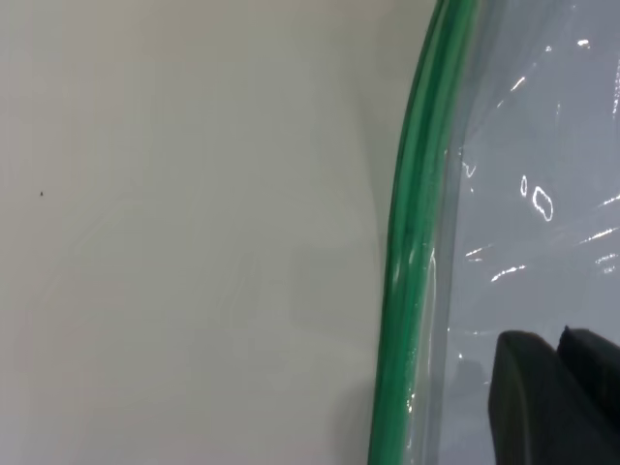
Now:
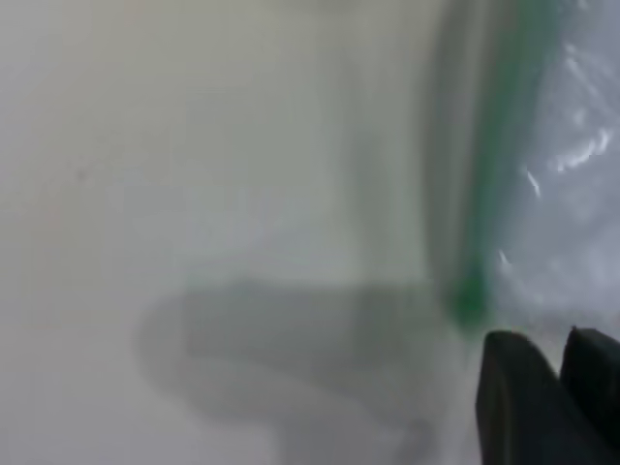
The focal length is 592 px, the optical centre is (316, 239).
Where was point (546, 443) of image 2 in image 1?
on the gripper
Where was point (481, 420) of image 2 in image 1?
on the gripper
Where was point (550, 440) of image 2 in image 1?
on the gripper
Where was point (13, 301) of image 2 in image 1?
out of view
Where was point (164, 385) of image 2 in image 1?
out of view
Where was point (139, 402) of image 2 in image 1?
out of view
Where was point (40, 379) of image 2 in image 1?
out of view
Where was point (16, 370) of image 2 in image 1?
out of view
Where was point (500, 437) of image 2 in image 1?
on the gripper
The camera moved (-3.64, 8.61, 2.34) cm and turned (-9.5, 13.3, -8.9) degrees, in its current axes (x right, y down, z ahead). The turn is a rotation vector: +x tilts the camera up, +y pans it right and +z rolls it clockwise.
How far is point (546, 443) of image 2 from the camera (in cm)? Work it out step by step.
In image 1: it moves with the camera, so can't triangulate
Depth by eye ≈ 8.4 cm
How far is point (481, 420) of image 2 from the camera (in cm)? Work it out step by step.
In image 1: it moves with the camera, so can't triangulate
Depth by eye ≈ 13.0 cm
